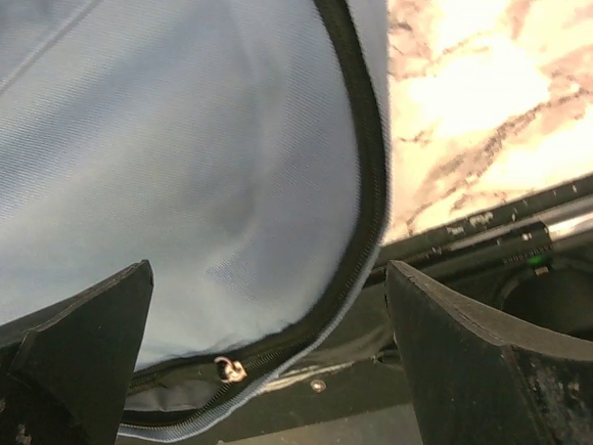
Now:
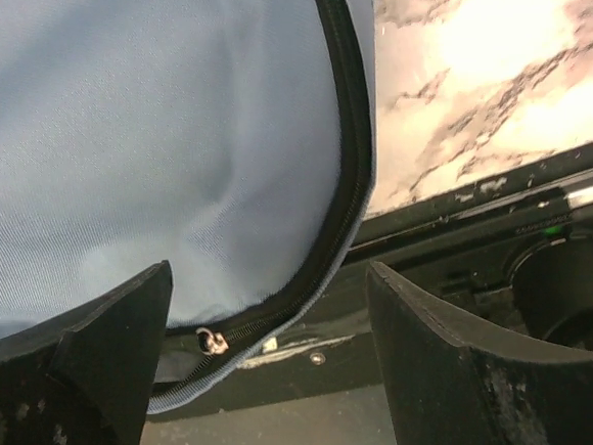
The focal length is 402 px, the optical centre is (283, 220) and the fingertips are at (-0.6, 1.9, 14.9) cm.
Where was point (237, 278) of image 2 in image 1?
[256, 308]
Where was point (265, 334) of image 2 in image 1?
[284, 360]
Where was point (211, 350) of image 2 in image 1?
[229, 378]
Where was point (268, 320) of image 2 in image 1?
[287, 348]
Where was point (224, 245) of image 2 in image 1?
[243, 277]
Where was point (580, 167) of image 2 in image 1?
[556, 202]
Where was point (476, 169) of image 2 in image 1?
[466, 205]
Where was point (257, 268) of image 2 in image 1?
[276, 299]
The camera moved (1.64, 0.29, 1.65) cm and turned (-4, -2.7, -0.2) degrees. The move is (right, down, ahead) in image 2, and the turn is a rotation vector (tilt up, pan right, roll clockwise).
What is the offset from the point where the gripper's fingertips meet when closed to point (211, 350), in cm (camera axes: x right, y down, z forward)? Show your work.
Same point in image 1: (229, 378)
Lens distortion: small
Corrected for the turn = (229, 378) rotated by (4, 2.7, 0.2) degrees = (249, 346)
Disparity in x = 249 - 211 = 38 px
Pixels from centre = 249 - 283 = -34 px
Depth = (focal length * move right - pixels from centre * move ahead) / disparity = (402 * 1.64 - (-34) * 1.65) / 38 = (659.28 - (-56.1)) / 38 = 715.38 / 38 = 18.8 cm
Right of the camera = (x - centre x) * depth / focal length = (211 - 283) * 18.8 / 402 = -3.4 cm
Down from the camera = (y - centre y) * depth / focal length = (350 - 220) * 18.8 / 402 = 6.1 cm
From the fingertips = (right, down, depth) - fingertips = (-3.4, 6.1, 18.8) - (-0.6, 1.9, 14.9) = (-2.8, 4.2, 3.9) cm
If I closed now, would that point be between the fingertips? no
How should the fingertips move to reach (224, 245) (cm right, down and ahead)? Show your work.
Same point in image 1: (243, 277)
Lens distortion: small
Corrected for the turn = (243, 277) rotated by (4, 2.7, 0.2) degrees = (262, 248)
Disparity in x = 262 - 224 = 38 px
Pixels from centre = 262 - 283 = -21 px
Depth = (focal length * move right - pixels from centre * move ahead) / disparity = (402 * 1.64 - (-21) * 1.65) / 38 = (659.28 - (-34.65)) / 38 = 693.93 / 38 = 18.3 cm
Right of the camera = (x - centre x) * depth / focal length = (224 - 283) * 18.3 / 402 = -2.7 cm
Down from the camera = (y - centre y) * depth / focal length = (245 - 220) * 18.3 / 402 = 1.1 cm
From the fingertips = (right, down, depth) - fingertips = (-2.7, 1.1, 18.3) - (-0.6, 1.9, 14.9) = (-2.1, -0.8, 3.4) cm
If I closed now, would that point be between the fingertips? no
